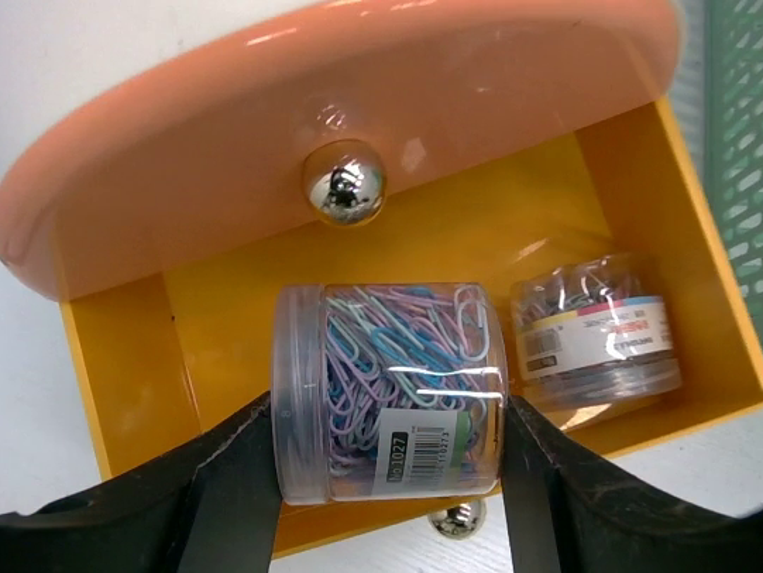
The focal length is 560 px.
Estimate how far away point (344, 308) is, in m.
0.127
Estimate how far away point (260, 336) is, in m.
0.258
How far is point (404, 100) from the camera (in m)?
0.131
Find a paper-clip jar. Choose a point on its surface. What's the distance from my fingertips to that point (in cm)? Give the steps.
Where the fingertips would meet: at (395, 406), depth ≈ 14.9 cm
Paper-clip jar: at (389, 373), depth ≈ 12.1 cm
Ahead = object depth - fingertip depth = 12.1 - 14.9 = -2.8 cm
Right of the fingertips ≈ 0.0 cm
Down from the fingertips ≈ -1.0 cm
Straight-line distance = sqrt(ahead^2 + right^2 + down^2) = sqrt((-2.8)^2 + 0.0^2 + (-1.0)^2) = 3.0 cm
